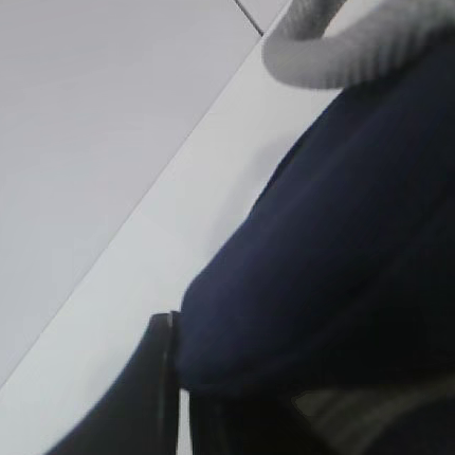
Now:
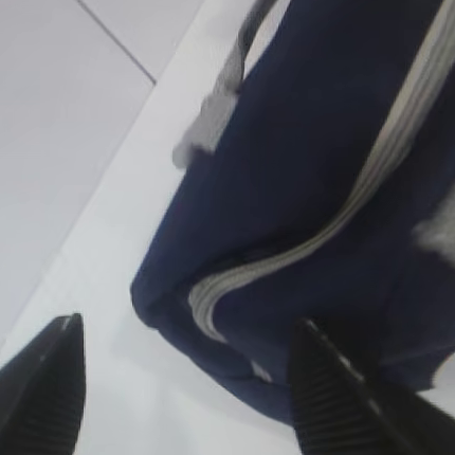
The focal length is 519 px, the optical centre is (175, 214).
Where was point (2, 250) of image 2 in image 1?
[76, 187]
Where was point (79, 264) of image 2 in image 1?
[160, 215]
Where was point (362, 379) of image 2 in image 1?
on the gripper
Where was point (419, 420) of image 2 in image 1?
on the gripper
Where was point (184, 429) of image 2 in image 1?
hidden
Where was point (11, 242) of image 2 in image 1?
[86, 180]
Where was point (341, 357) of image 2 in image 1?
on the gripper
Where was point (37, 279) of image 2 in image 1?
[112, 227]
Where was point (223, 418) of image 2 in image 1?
hidden
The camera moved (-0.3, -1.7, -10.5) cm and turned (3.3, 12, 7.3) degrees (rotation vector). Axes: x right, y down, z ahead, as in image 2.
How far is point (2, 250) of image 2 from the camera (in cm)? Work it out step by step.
In image 1: (76, 187)
Lens distortion: small
Without the rotation = (76, 187) rotated by (-3.3, -12, -7.3) degrees = (-44, 237)
Disparity in x = -44 − 2 = -46 px
Pixels from centre = -44 − 175 = -219 px
Depth = (focal length × move right − pixels from centre × move ahead) / disparity = (519 × (-0.3) − (-219) × (-10.5)) / (-46) = (-155.7 − 2299.5) / (-46) = -2455.2 / (-46) = 53.4 cm
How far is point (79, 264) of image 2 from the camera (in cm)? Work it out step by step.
In image 1: (160, 215)
Lens distortion: small
Without the rotation = (160, 215) rotated by (-3.3, -12, -7.3) degrees = (51, 254)
Disparity in x = 51 − 79 = -28 px
Pixels from centre = 51 − 175 = -124 px
Depth = (focal length × move right − pixels from centre × move ahead) / disparity = (519 × (-0.3) − (-124) × (-10.5)) / (-28) = (-155.7 − 1302) / (-28) = -1457.7 / (-28) = 52.1 cm
